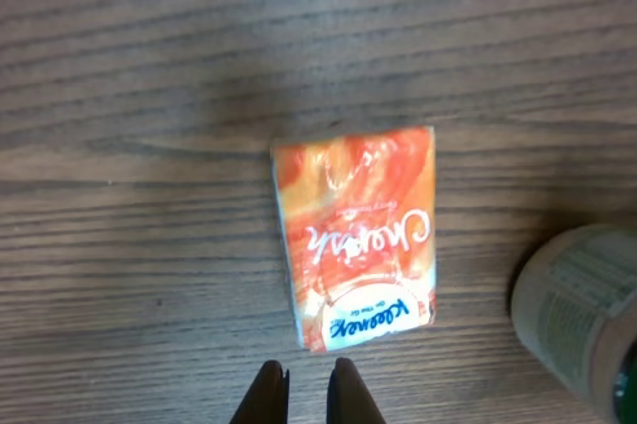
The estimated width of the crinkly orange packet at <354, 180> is 5.0 centimeters.
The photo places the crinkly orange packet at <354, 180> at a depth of 13.2 centimeters.
